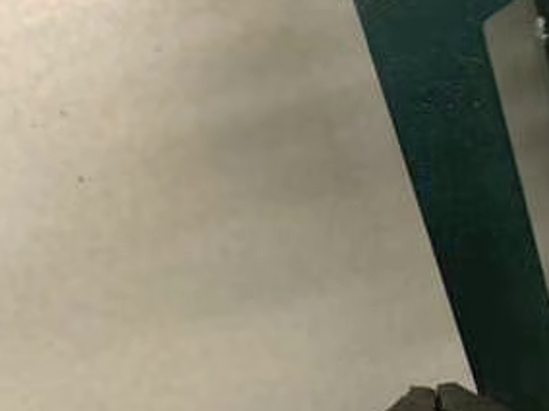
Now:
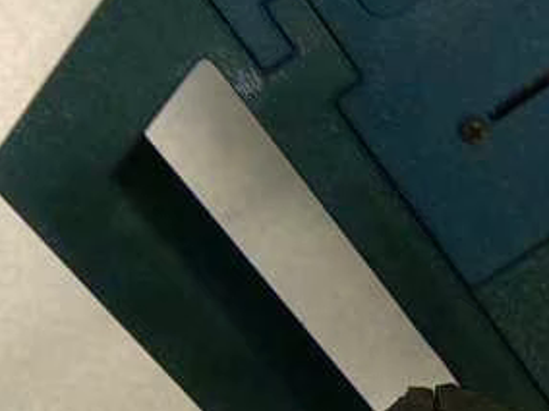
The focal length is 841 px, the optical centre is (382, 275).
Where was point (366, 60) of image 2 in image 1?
moved
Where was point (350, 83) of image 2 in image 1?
moved
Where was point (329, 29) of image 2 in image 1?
moved
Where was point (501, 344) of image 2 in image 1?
moved
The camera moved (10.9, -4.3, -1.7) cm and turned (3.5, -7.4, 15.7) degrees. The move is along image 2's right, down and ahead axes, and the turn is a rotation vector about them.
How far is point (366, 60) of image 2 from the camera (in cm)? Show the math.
In image 1: it moved, so can't triangulate
Depth ≈ 11.7 cm
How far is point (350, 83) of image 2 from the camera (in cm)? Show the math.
In image 1: it moved, so can't triangulate
Depth ≈ 11.8 cm
